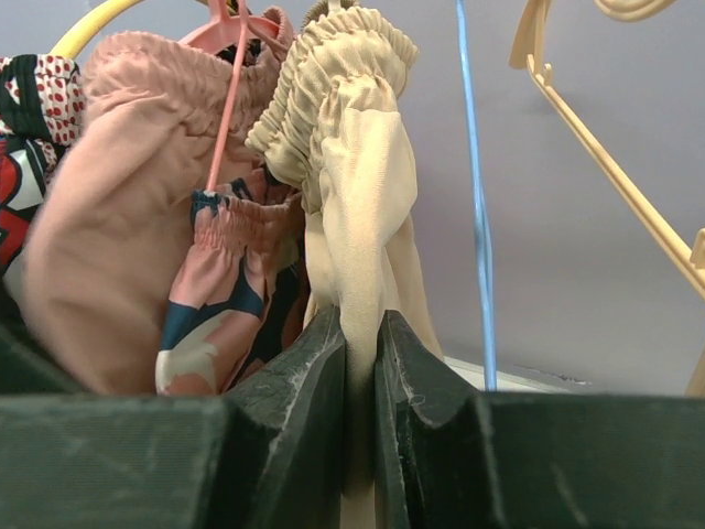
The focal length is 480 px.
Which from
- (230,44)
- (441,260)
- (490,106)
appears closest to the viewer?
(230,44)

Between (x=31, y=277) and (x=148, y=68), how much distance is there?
105 millimetres

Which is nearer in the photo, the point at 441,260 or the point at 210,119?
the point at 210,119

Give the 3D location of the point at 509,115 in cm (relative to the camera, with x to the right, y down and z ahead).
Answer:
(16.4, -15.6, 48.8)

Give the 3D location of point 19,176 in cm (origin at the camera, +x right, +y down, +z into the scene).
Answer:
(-16.7, -4.4, 24.2)

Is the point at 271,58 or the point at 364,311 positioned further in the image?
the point at 271,58

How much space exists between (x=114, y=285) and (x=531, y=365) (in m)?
0.582

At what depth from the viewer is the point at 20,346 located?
0.515 ft

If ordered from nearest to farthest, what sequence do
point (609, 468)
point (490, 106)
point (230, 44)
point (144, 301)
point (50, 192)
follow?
point (609, 468) < point (50, 192) < point (144, 301) < point (230, 44) < point (490, 106)

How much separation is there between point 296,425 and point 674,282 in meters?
0.561

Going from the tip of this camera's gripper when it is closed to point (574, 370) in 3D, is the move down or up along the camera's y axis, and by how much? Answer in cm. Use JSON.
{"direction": "down", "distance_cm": 12.6}

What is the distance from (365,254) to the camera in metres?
0.117

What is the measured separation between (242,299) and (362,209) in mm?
158

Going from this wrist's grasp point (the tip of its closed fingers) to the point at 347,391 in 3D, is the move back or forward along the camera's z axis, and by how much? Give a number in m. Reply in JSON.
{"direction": "back", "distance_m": 0.039}

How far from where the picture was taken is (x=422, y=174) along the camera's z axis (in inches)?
22.54

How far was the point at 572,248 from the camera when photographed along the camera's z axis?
1.752ft

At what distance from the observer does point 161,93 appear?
0.748 feet

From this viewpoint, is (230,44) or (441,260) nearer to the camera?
(230,44)

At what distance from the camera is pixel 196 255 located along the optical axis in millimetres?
248

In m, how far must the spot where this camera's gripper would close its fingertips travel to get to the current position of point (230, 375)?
0.130

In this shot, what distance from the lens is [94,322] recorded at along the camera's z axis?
0.686 feet

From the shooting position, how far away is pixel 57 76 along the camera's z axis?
24.2 cm

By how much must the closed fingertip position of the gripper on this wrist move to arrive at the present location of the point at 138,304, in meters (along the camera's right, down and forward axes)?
(-0.105, 0.002, 0.080)

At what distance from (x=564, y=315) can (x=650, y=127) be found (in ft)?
0.818

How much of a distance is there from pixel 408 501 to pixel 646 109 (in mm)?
481

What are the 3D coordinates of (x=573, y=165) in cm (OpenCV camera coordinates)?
(23.0, -10.3, 48.4)

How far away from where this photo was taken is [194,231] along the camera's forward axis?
0.249m
